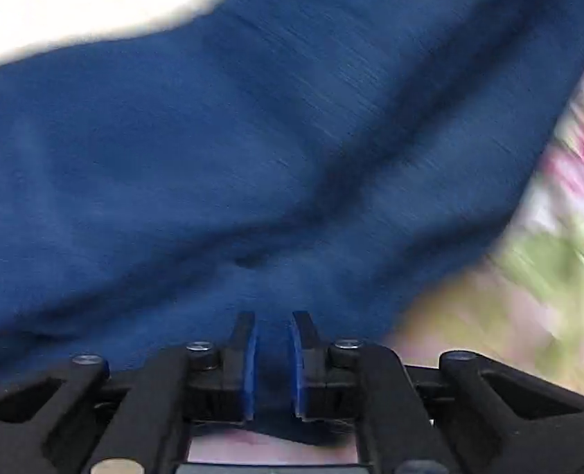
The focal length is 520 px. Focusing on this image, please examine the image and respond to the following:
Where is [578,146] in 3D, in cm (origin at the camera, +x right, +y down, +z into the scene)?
(19.1, -5.7, 30.2)

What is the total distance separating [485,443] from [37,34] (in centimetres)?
40.0

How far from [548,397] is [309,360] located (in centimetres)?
5.2

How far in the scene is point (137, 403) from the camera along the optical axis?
80 mm

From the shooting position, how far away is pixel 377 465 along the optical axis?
0.065 meters

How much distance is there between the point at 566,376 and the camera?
19.8cm

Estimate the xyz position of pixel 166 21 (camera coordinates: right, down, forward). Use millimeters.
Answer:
(-93, -161, 356)

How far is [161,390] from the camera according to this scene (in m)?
0.085

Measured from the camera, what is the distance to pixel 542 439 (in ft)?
0.217

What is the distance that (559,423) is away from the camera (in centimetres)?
6.9

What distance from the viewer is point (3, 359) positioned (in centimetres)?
17.1

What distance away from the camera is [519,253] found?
9.58 inches

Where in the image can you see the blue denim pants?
[200,126]
